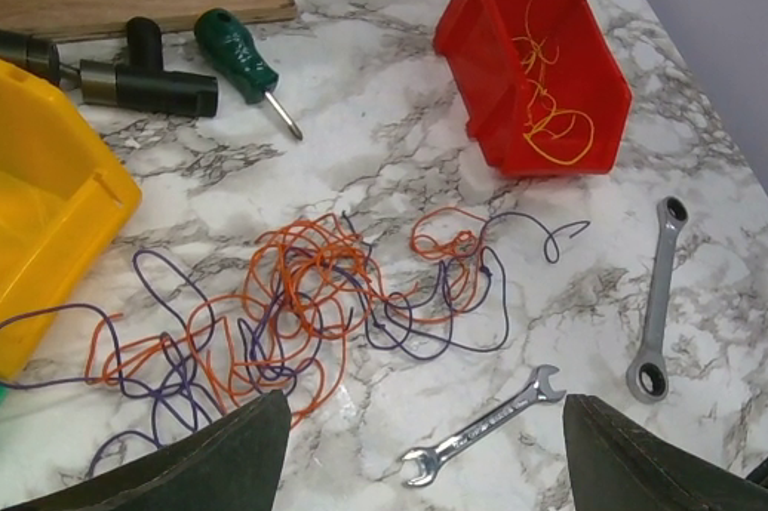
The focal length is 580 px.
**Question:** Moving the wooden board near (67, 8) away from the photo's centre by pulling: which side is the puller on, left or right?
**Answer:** left

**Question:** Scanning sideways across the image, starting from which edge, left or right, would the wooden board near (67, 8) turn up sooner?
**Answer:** left

